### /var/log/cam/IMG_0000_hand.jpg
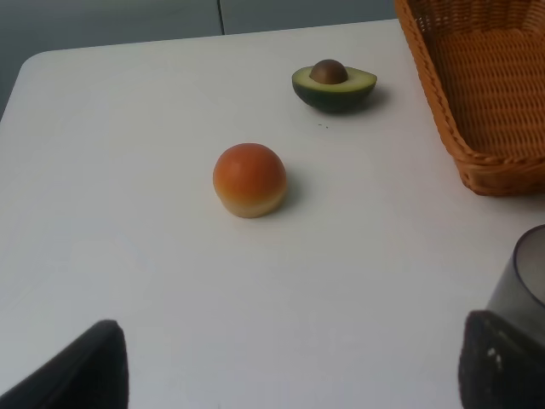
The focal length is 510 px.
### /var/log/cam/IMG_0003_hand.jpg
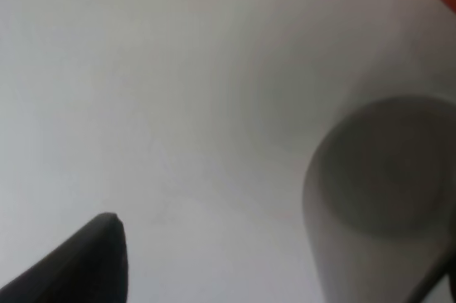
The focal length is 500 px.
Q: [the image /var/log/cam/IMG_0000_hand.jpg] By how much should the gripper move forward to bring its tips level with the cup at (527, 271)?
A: Something like 7.4 inches.
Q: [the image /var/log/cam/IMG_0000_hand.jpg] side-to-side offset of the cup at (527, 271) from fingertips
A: 6.2 inches right or so.
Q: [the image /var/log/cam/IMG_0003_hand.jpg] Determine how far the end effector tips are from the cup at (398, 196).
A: About 2.6 inches straight-line.
